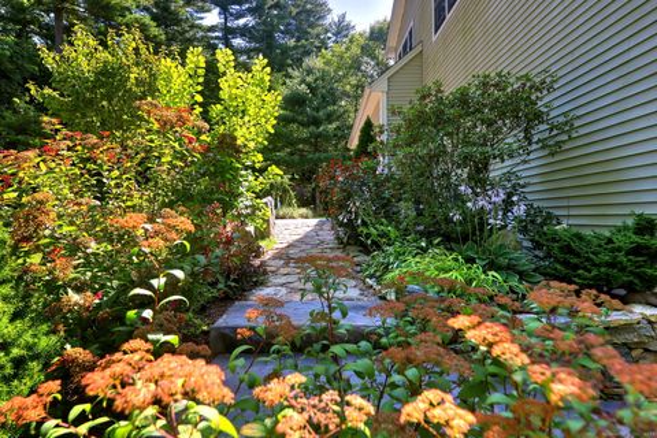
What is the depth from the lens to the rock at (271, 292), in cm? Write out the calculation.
Edge pixels: (252, 292), (287, 292)
Actual size across the view ~ 34.4 cm
Size in the image = 287 - 252 = 35 px
Focal length ~ 360 px
Distance from the camera = focal length * actual size / size in the image = 360 * 34.4 / 35 = 353.8 cm
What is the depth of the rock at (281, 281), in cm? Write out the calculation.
Edge pixels: (267, 283), (299, 281)
Actual size across the view ~ 36.1 cm
Size in the image = sqrt((299 - 267)**2 + (283 - 281)**2) = 32 px
Distance from the camera = focal length * actual size / size in the image = 360 * 36.1 / 32 = 406.1 cm
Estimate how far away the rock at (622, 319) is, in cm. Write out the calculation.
Edge pixels: (602, 322), (642, 316)
Actual size across the view ~ 26.4 cm
Size in the image = sqrt((642 - 602)**2 + (322 - 316)**2) = 40 px
Distance from the camera = focal length * actual size / size in the image = 360 * 26.4 / 40 = 237.6 cm
